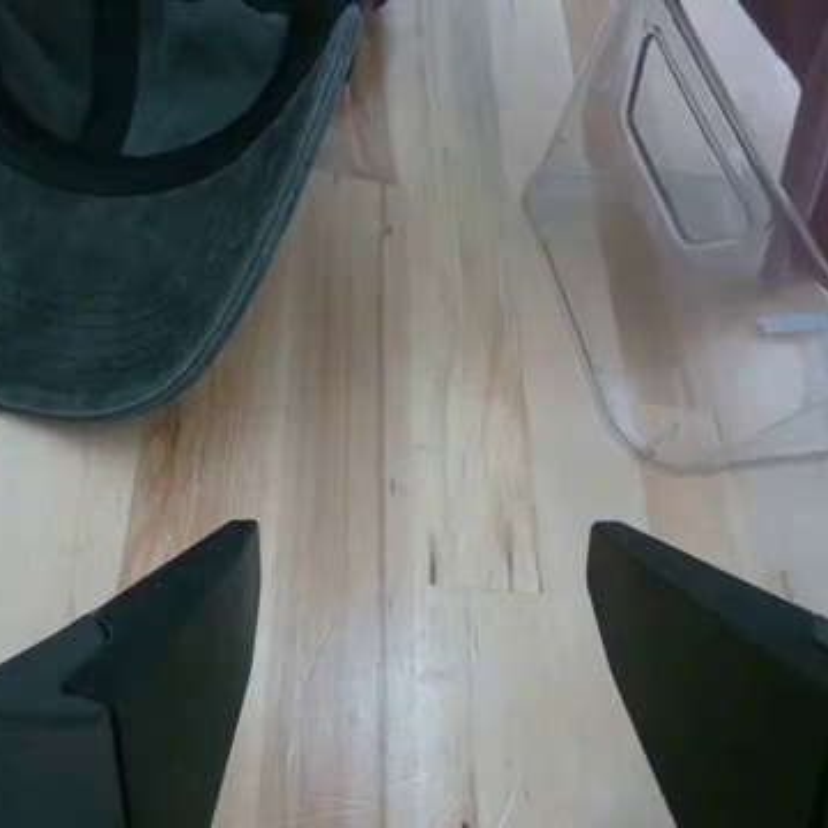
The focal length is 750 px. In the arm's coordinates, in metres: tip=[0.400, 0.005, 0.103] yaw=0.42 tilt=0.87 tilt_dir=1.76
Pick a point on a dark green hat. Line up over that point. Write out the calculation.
Dark green hat: pixel (31, 208)
Going straight down, the gripper lands at: (280, 669)
Gap right in the picture ~ -0.090 m
Gap up in the picture ~ 0.130 m
Picture right, in the arm's axes = (cos(yaw), sin(yaw)) = (cos(0.42), sin(0.42)) = (0.913, 0.408)
Picture up, in the arm's axes = (-sin(yaw), cos(yaw)) = (-0.408, 0.913)
Move = gap right * picture right + gap up * picture up = -0.090 * (0.913, 0.408) + 0.130 * (-0.408, 0.913) = (-0.135, 0.082) m
Target = tip + move = (0.400, 0.005) + (-0.135, 0.082) = (0.265, 0.087) m
Length of the move = sqrt((-0.135)**2 + 0.082**2) = 0.158 m
Lined up already (within 0.02 m)? 0.158 >= 0.02, so no
